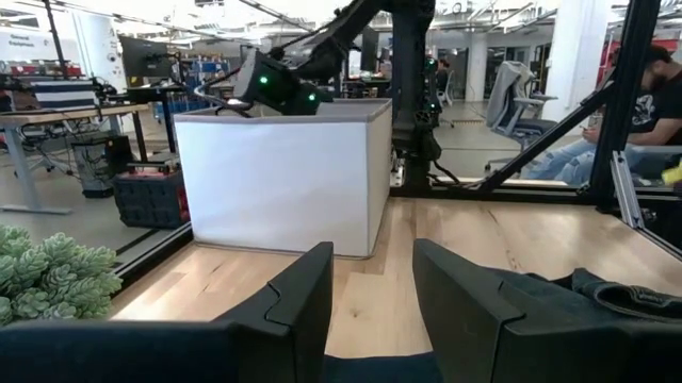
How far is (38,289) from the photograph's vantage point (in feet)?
0.805

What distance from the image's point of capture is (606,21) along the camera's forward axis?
3.593 metres

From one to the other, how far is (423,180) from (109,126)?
3956 mm

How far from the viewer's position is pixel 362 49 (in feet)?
11.140

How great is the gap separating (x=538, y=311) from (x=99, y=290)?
1.024 ft

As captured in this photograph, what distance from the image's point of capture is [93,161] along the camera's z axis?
343.0 cm

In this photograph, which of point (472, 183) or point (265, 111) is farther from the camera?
point (472, 183)

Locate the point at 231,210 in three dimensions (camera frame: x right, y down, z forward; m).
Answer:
(-0.170, 0.024, 0.525)

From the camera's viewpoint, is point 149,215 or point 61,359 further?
point 149,215

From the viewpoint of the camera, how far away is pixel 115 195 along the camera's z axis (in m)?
2.827

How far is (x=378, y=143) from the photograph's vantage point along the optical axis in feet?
1.762

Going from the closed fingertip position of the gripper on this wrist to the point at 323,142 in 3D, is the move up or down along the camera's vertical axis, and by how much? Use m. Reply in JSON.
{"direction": "up", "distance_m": 0.088}

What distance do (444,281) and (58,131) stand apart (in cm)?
469.6

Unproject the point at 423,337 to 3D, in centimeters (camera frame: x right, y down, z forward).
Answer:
(8.2, 14.7, 35.2)

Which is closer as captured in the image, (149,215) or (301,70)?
(301,70)

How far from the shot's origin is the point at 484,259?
0.506 metres

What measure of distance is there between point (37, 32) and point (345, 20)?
4.978 metres

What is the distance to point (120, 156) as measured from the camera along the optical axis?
3.478 metres

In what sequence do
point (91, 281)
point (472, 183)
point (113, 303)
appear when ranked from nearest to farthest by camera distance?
point (91, 281) < point (113, 303) < point (472, 183)

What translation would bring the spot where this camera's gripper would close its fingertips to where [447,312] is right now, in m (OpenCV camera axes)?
(0.014, 0.008, -0.029)

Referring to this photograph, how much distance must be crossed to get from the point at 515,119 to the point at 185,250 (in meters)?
3.230

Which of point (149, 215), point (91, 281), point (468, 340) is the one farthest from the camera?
point (149, 215)

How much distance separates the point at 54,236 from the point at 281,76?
13.33 inches

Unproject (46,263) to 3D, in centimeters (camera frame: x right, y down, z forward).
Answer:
(-22.0, 5.1, 25.3)

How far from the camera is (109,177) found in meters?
3.447

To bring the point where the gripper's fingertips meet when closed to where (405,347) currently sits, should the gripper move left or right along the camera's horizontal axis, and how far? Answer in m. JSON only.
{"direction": "right", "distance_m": 0.051}

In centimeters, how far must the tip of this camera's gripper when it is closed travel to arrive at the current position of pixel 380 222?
53.8
